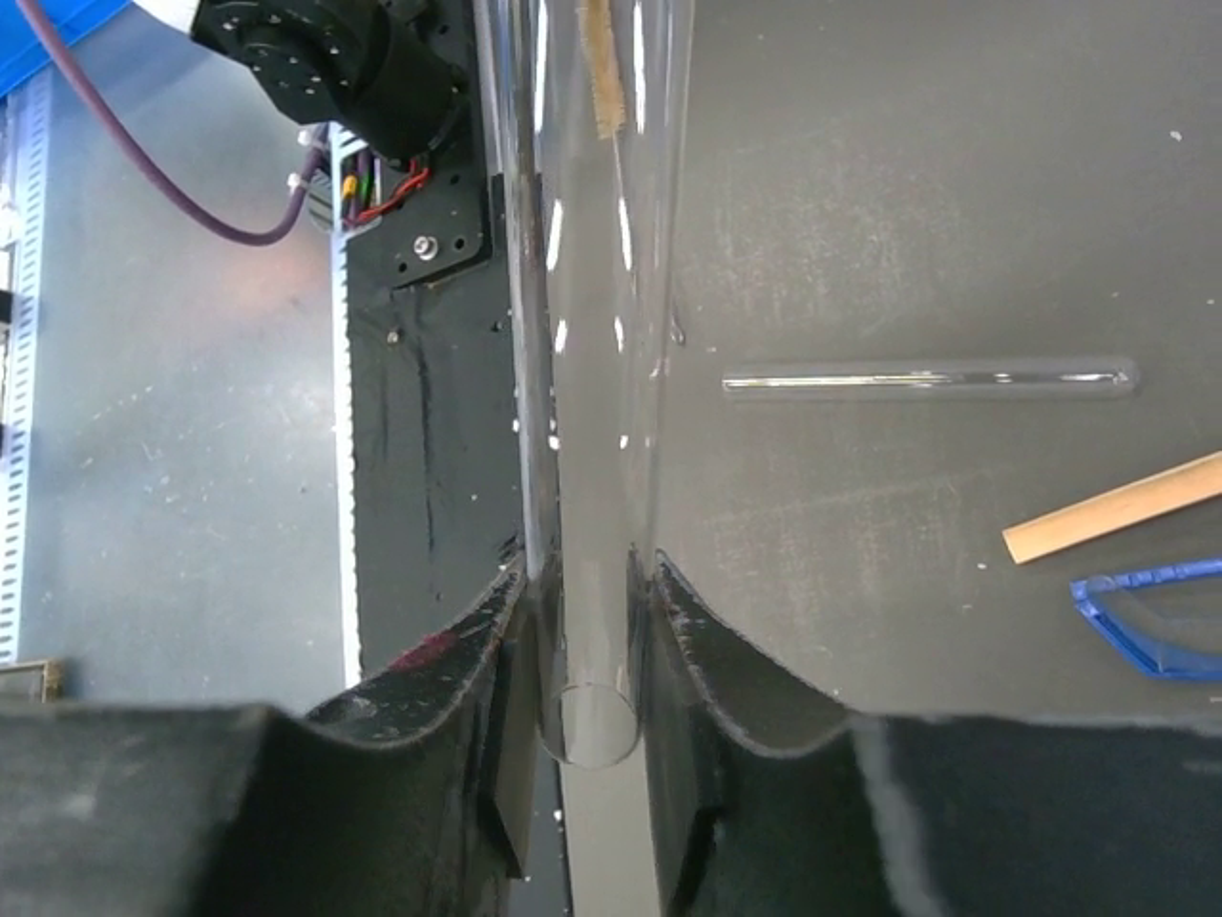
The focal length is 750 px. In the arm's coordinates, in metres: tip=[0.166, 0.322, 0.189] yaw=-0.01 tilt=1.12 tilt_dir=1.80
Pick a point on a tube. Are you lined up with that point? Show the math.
Tube: at (1033, 377)
Going straight down, the gripper lands at: (788, 588)
Error right in the picture ≈ 0.095 m
Error up in the picture ≈ 0.076 m
Picture right, in the arm's axes = (cos(yaw), sin(yaw)) = (cos(-0.01), sin(-0.01)) = (1.000, -0.010)
Picture up, in the arm's axes = (-sin(yaw), cos(yaw)) = (0.010, 1.000)
Move = error right * picture right + error up * picture up = 0.095 * (1.000, -0.010) + 0.076 * (0.010, 1.000) = (0.096, 0.075) m
Goal = tip + move = (0.166, 0.322) + (0.096, 0.075) = (0.262, 0.397) m
Length of the move = sqrt(0.096^2 + 0.075^2) = 0.122 m
Lined up (within 0.02 m)? 0.122 >= 0.02, so no
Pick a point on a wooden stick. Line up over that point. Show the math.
Wooden stick: at (1194, 482)
Going straight down, the gripper lands at: (788, 588)
Error right in the picture ≈ 0.136 m
Error up in the picture ≈ 0.031 m
Picture right, in the arm's axes = (cos(yaw), sin(yaw)) = (cos(-0.01), sin(-0.01)) = (1.000, -0.010)
Picture up, in the arm's axes = (-sin(yaw), cos(yaw)) = (0.010, 1.000)
Move = error right * picture right + error up * picture up = 0.136 * (1.000, -0.010) + 0.031 * (0.010, 1.000) = (0.136, 0.030) m
Goal = tip + move = (0.166, 0.322) + (0.136, 0.030) = (0.302, 0.352) m
Length of the move = sqrt(0.136^2 + 0.030^2) = 0.139 m
Lined up to begin with (within 0.02 m)? 0.139 >= 0.02, so no
